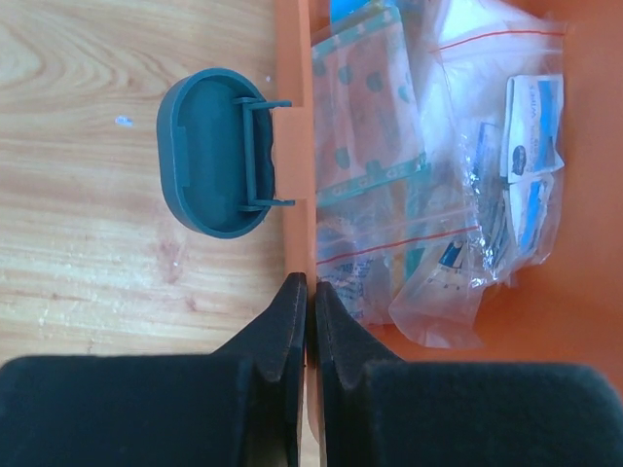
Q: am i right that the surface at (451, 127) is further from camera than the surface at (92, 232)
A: Nope.
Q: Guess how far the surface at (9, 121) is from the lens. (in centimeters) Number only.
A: 22.2
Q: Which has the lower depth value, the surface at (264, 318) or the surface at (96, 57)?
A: surface at (264, 318)
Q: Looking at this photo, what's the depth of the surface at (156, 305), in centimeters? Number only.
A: 24.9
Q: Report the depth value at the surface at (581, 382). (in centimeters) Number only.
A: 3.3
